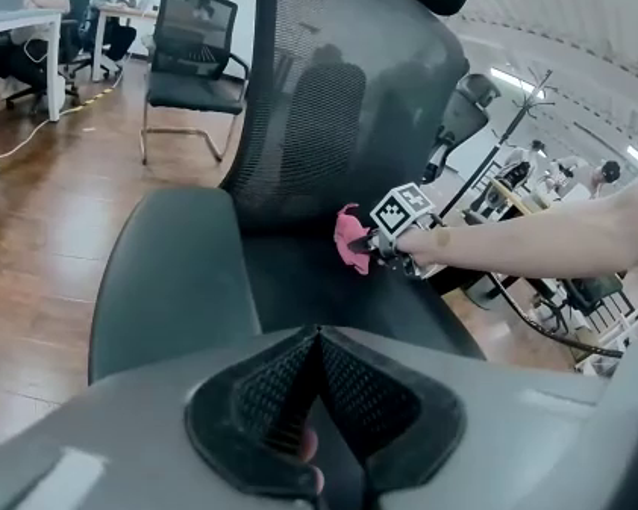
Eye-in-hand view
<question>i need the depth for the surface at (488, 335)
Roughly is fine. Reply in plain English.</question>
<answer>That's 138 cm.</answer>
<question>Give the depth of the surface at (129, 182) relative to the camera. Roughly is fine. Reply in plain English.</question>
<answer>Approximately 92 cm.</answer>
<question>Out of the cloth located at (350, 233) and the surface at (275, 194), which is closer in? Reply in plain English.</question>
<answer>It's the surface at (275, 194).</answer>
